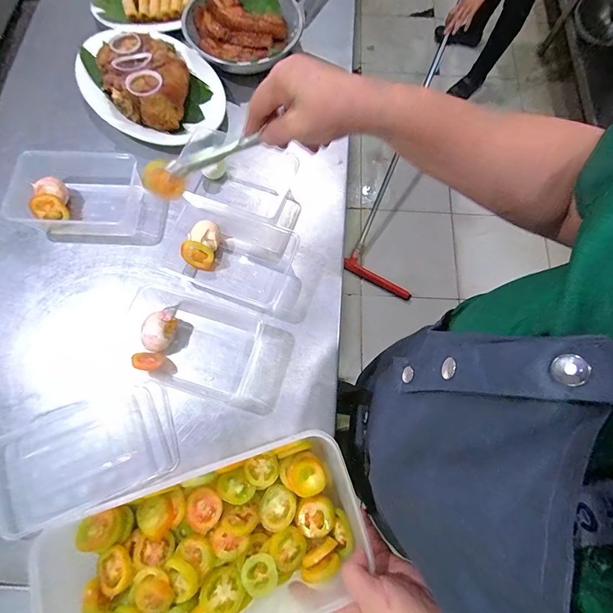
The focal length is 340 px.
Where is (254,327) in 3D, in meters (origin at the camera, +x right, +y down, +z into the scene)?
(-0.075, 0.030, 0.493)

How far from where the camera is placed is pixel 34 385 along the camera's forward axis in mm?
469

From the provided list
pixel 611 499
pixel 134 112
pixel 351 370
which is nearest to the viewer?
pixel 611 499

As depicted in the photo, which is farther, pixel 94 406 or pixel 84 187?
pixel 84 187

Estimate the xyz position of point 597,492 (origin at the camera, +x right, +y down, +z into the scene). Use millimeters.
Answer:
(131, 84, 156)

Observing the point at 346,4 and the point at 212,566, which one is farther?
the point at 346,4

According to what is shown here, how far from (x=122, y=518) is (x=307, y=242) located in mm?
437

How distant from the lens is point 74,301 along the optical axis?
508 mm

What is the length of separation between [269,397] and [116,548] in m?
0.236

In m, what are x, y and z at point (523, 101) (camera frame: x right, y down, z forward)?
(1.260, -1.189, 2.003)

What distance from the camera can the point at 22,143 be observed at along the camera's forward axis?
2.014ft

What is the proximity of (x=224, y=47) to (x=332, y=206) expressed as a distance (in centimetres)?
37.5

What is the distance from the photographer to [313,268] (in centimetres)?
53.1

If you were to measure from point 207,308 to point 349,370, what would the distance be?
40.25 inches

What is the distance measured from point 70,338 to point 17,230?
207 mm

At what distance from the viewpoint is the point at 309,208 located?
564 millimetres

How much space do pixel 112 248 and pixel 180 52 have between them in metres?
0.393

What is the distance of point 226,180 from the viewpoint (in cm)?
57.1

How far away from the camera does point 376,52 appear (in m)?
2.003

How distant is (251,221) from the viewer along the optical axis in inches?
21.68

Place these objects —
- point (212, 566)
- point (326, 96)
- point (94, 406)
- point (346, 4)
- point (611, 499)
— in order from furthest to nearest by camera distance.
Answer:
1. point (346, 4)
2. point (94, 406)
3. point (212, 566)
4. point (326, 96)
5. point (611, 499)

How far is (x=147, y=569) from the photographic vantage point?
0.373m

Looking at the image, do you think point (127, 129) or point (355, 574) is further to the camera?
point (127, 129)
